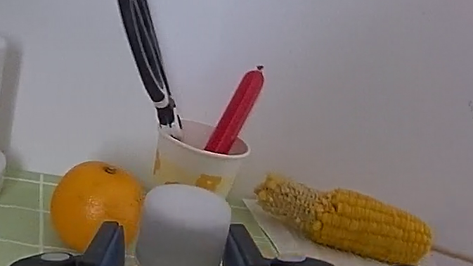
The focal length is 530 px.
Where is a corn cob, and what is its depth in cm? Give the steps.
Position in the image: (348, 220)
Edges: (335, 247), (351, 190)
Size in pixels = sqrt((351 - 335)**2 + (247 - 190)**2) = 59 px
Physical size ~ 5.3 cm
Distance = focal length * physical size / size in pixels = 530 * 5.3 / 59 = 47.6 cm
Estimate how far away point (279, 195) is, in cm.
46.1
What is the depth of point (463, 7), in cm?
44.4
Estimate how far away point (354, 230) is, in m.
0.44
